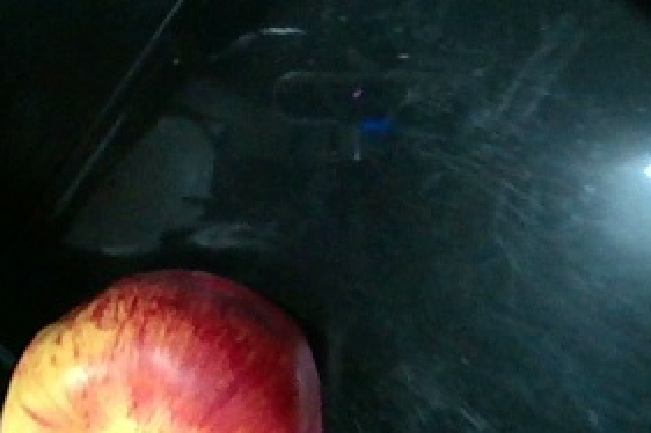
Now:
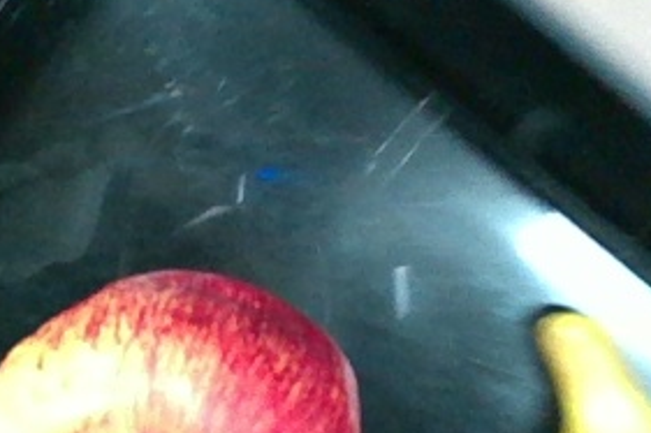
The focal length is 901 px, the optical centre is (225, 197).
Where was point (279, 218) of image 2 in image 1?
[537, 209]
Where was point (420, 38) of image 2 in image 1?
out of view
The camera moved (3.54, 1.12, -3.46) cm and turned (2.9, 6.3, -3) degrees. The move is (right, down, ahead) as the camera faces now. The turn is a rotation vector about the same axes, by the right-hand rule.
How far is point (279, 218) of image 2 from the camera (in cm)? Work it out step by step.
Same point in image 1: (537, 209)
Lens distortion: small
Corrected for the turn = (537, 209) rotated by (-2.9, -6.3, 3) degrees = (428, 267)
Disparity in x = 428 - 279 = 149 px
Pixels from centre = 428 - 225 = 203 px
Depth = (focal length * move right - pixels from centre * move ahead) / disparity = (901 * 3.54 - 203 * (-3.46)) / 149 = (3189.54 - (-702.38)) / 149 = 3891.92 / 149 = 26.1 cm
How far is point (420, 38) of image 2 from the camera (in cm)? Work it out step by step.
Same point in image 1: out of view, so can't triangulate
Depth by eye: about 21.8 cm
